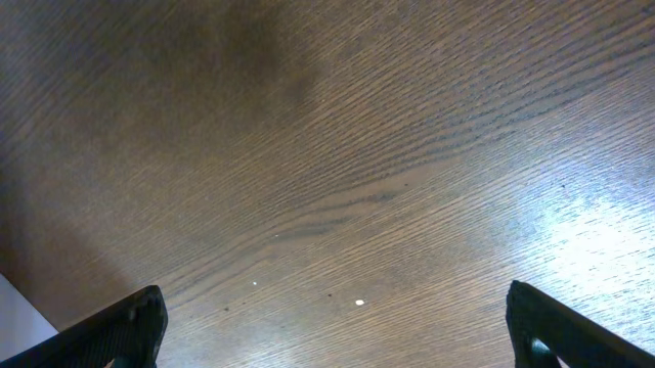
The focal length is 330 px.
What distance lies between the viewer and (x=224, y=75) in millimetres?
210

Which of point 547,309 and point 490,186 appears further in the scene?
point 490,186

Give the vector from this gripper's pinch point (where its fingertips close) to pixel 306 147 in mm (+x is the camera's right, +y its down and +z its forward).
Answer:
(-11, -57, 119)

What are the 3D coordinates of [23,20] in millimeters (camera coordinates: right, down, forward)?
(-205, -110, 225)

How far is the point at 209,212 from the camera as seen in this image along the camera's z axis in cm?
24.1

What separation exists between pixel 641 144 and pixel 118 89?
32.0cm

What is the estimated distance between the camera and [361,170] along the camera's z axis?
0.692ft

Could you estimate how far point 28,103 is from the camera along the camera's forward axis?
24.3cm

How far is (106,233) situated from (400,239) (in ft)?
0.76

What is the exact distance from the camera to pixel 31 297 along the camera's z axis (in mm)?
305

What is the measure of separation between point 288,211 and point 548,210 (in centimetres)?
16.2

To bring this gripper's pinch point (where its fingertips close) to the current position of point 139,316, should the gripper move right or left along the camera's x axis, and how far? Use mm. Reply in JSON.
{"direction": "left", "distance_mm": 46}

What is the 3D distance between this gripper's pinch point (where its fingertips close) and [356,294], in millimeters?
152

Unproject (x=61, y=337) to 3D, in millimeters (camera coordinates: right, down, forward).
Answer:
(-52, 31, 65)

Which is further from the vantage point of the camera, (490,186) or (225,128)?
(225,128)

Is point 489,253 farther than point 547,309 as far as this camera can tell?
Yes

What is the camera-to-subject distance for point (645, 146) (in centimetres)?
17.8

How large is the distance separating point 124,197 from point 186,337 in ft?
0.43

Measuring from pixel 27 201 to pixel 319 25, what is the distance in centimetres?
27.8

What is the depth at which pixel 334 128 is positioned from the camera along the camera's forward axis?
0.21 metres

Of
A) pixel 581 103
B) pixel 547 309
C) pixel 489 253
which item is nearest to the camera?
pixel 547 309

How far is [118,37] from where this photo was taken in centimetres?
21.5

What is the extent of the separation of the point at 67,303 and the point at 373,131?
314mm

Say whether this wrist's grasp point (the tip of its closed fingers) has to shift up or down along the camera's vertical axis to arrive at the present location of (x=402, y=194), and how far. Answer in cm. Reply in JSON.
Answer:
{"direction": "up", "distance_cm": 2.7}

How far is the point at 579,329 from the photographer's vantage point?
68 mm

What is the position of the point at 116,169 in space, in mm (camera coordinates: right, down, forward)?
(-155, -10, 246)

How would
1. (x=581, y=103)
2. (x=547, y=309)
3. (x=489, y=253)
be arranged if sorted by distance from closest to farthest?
(x=547, y=309)
(x=581, y=103)
(x=489, y=253)
